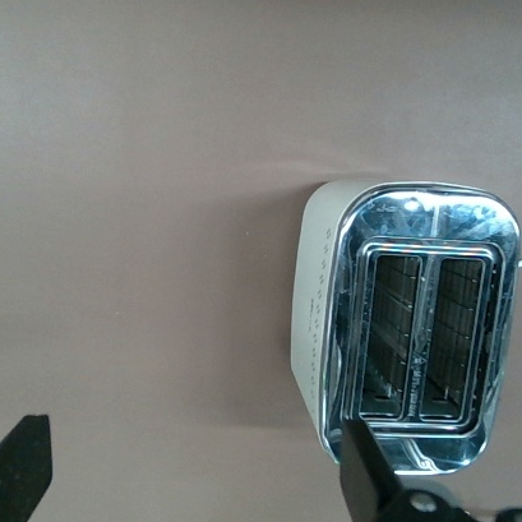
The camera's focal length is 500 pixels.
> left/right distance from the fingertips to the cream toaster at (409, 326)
16.1 cm right
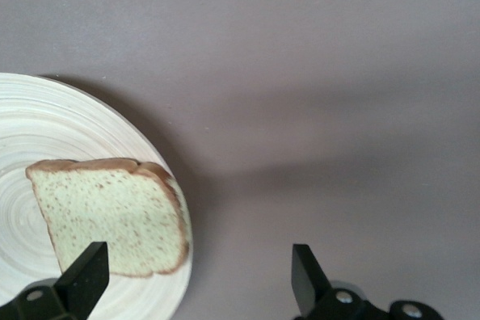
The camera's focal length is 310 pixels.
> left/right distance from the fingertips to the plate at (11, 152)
17.7 cm left
